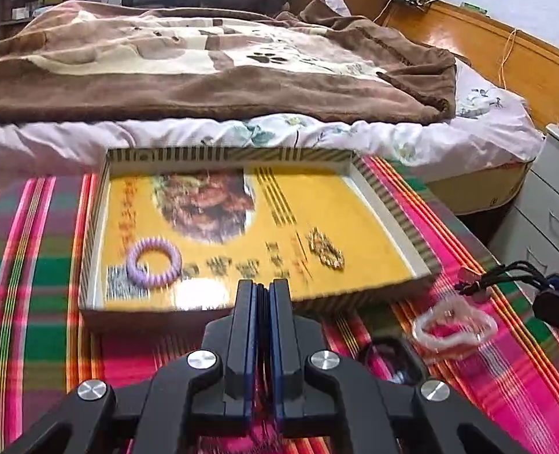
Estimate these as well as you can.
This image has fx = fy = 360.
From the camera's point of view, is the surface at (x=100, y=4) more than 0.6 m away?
Yes.
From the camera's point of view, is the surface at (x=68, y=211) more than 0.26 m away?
Yes.
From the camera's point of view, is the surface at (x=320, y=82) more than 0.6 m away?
Yes.
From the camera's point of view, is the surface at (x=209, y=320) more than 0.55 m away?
No.
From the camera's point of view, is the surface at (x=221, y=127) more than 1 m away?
No.
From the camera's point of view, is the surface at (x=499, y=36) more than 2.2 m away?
No.
